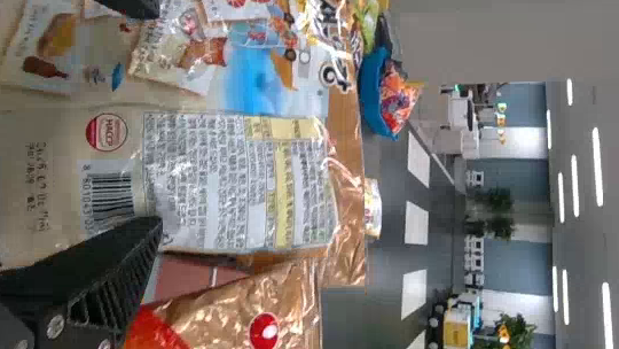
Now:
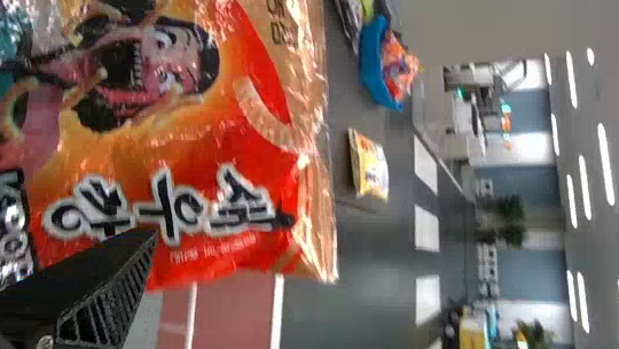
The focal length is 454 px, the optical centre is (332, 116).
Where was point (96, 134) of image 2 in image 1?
out of view
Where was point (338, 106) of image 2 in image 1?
hidden
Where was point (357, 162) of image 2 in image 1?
hidden
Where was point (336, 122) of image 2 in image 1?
hidden
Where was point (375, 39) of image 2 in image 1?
[375, 74]
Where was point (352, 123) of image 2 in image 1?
hidden
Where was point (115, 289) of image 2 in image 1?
on the gripper
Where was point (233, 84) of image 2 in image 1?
out of view
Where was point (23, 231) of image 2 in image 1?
out of view
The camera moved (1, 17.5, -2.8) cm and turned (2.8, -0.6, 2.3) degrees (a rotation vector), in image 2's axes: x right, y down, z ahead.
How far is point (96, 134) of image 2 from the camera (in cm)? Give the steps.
In image 1: out of view, so can't triangulate
Depth ≈ 17.8 cm
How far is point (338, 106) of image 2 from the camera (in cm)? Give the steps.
In image 1: hidden, so can't triangulate
Depth ≈ 124.0 cm
